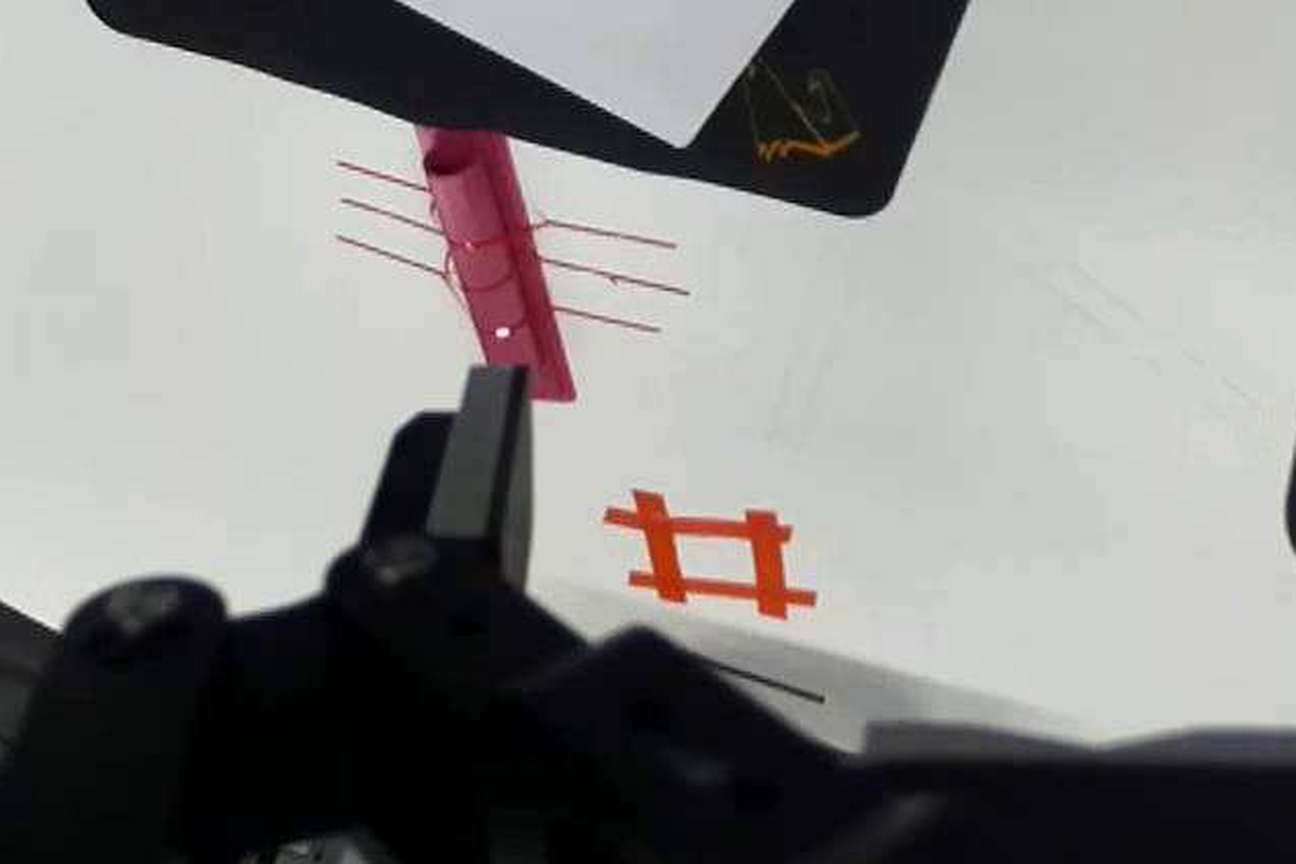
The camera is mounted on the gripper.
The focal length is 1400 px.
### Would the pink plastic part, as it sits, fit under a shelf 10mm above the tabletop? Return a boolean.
false

